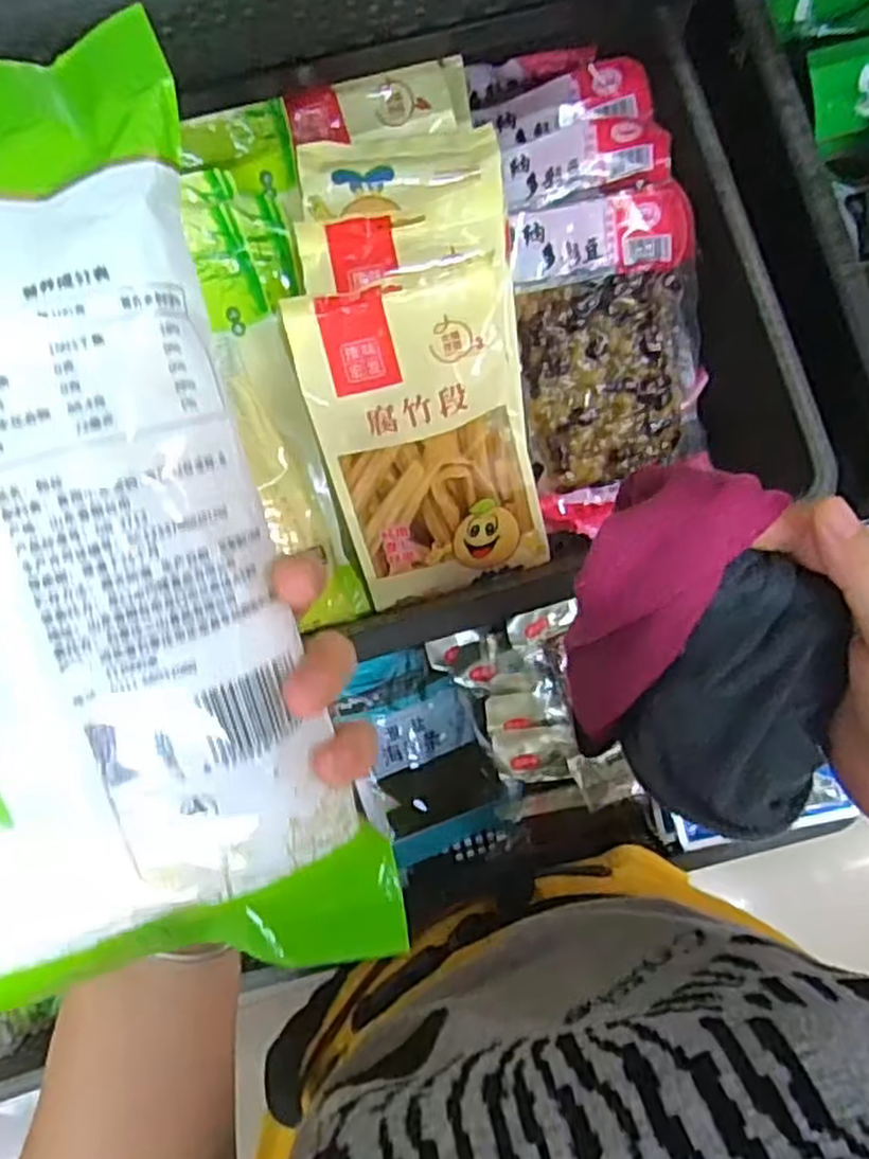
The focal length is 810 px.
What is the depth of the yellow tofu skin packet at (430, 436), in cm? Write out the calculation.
Opposite edges: (390, 287), (452, 592)
True size: about 18.3 cm
Size in the image = sqrt((452 - 390)^2 + (592 - 287)^2) = 311 px
Distance = focal length * true size / size in the image = 810 * 18.3 / 311 = 47.7 cm
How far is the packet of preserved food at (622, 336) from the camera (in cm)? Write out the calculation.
Opposite edges: (563, 205), (593, 537)
True size: about 22.2 cm
Size in the image = sqrt((593 - 563)^2 + (537 - 205)^2) = 333 px
Distance = focal length * true size / size in the image = 810 * 22.2 / 333 = 54.0 cm
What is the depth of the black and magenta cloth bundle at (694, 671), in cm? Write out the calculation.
Opposite edges: (706, 461), (706, 829)
True size: about 14.0 cm
Size in the image = 829 - 461 = 368 px
Distance = focal length * true size / size in the image = 810 * 14.0 / 368 = 30.8 cm
